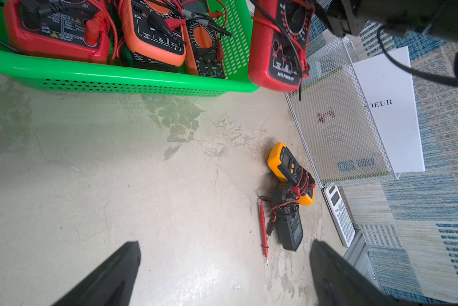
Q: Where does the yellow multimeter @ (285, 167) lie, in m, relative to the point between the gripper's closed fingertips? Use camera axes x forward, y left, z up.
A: (0.286, -0.126, 0.013)
